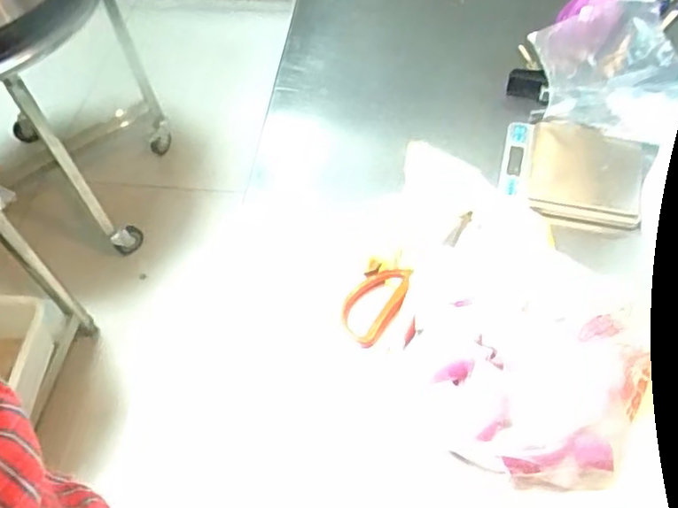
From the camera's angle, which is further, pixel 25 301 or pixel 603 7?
pixel 25 301

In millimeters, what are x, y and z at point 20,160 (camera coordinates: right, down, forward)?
(-929, -273, 1818)

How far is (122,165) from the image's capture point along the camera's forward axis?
1.754m

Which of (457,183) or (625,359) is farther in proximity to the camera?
(457,183)

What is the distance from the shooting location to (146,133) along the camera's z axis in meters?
1.718

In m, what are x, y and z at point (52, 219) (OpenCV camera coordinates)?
(-0.832, -0.102, 1.809)

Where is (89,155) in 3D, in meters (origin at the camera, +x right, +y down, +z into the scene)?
(-0.699, -0.278, 1.748)

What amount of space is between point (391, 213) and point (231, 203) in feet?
3.963

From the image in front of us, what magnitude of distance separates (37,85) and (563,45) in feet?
4.883

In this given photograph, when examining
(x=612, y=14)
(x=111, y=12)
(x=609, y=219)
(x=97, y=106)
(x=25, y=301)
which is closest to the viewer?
(x=609, y=219)

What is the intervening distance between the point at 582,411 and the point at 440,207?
0.231 metres

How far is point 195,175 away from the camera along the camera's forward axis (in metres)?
1.741

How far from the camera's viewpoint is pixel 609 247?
0.598 m

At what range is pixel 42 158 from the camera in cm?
175.5

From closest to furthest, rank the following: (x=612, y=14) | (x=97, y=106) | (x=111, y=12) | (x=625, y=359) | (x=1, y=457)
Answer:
(x=1, y=457) < (x=625, y=359) < (x=612, y=14) < (x=111, y=12) < (x=97, y=106)

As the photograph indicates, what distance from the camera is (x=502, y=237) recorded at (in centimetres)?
56.4

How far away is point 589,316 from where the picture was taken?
0.440 meters

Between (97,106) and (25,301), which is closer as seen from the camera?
(25,301)

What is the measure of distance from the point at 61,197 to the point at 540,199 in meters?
1.545

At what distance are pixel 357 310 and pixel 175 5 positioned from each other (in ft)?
6.934

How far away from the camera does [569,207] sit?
0.569 m

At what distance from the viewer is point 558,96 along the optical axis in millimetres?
634

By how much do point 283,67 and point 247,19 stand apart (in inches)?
61.82
